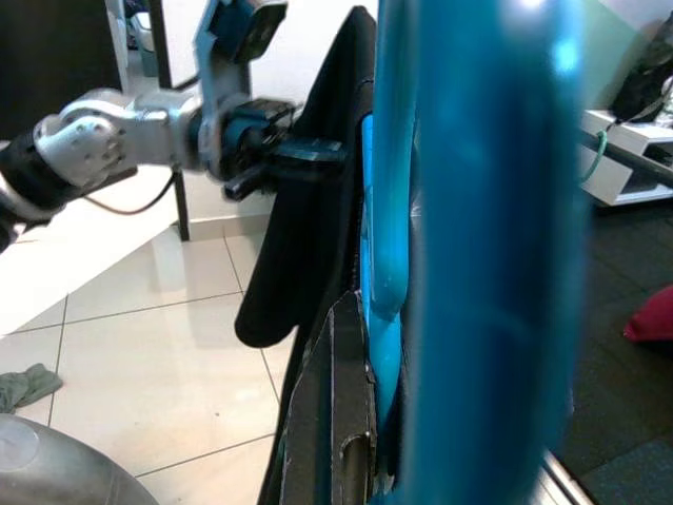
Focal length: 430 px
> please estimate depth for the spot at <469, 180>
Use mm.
51
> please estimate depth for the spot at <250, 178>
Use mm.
283
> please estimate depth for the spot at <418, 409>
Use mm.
63
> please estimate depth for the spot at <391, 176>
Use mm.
68
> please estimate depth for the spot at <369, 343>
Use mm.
76
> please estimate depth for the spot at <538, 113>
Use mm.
47
